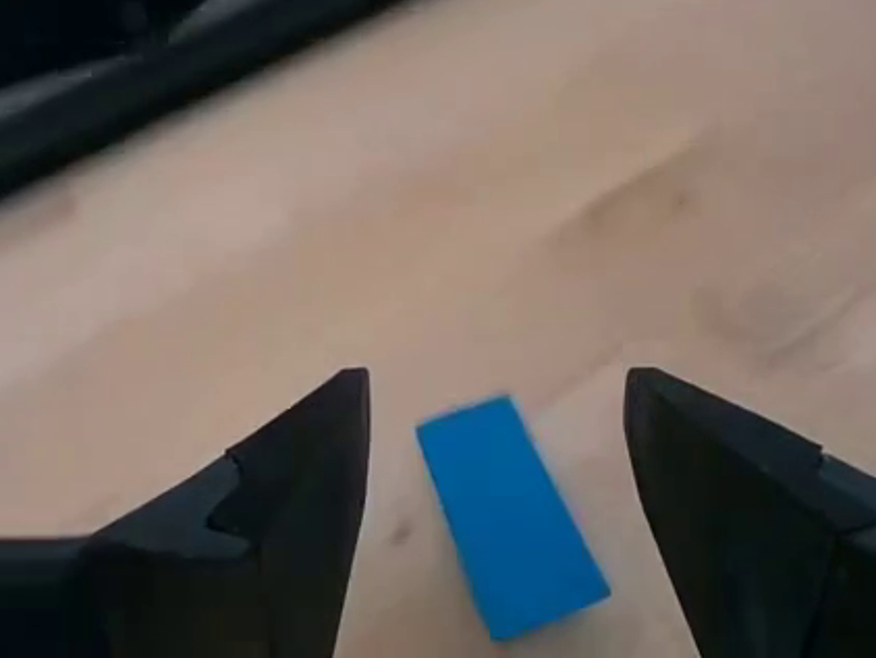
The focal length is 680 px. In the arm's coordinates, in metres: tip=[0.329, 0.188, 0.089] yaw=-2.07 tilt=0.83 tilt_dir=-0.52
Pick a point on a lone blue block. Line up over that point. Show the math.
Lone blue block: at (511, 515)
Spot straight below the gripper: (460, 499)
Error right in the picture ~ 0.013 m
Error up in the picture ~ -0.004 m
Picture right, in the arm's axes = (cos(yaw), sin(yaw)) = (cos(-2.07), sin(-2.07)) = (-0.479, -0.878)
Picture up, in the arm's axes = (-sin(yaw), cos(yaw)) = (0.878, -0.479)
Move = error right * picture right + error up * picture up = 0.013 * (-0.479, -0.878) + (-0.004) * (0.878, -0.479) = (-0.010, -0.009) m
Target = tip + move = (0.329, 0.188) + (-0.010, -0.009) = (0.319, 0.179) m
Distance to move = sqrt((-0.010)**2 + (-0.009)**2) = 0.013 m
Already lined up (within 0.02 m)? 0.013 < 0.02, so yes
